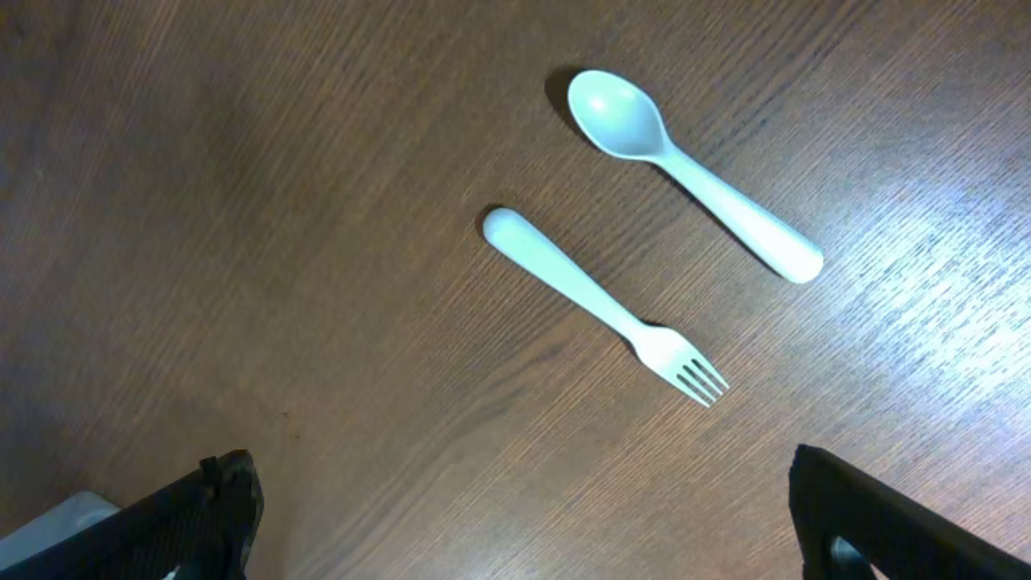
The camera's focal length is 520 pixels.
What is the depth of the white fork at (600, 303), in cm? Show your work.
Actual size ≈ 16.7 cm
Edges: (486, 217), (720, 393)
Size in the image = √((720 - 486)² + (393 - 217)²) = 293 px
Depth = focal length × actual size / size in the image = 520 × 16.7 / 293 = 29.6 cm
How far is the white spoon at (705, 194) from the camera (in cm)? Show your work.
Actual size ≈ 15.8 cm
Edges: (576, 79), (804, 283)
Size in the image = √((804 - 576)² + (283 - 79)²) = 306 px
Depth = focal length × actual size / size in the image = 520 × 15.8 / 306 = 26.8 cm
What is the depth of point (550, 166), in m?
0.276
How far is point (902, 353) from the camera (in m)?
0.284
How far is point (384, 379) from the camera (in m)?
0.320
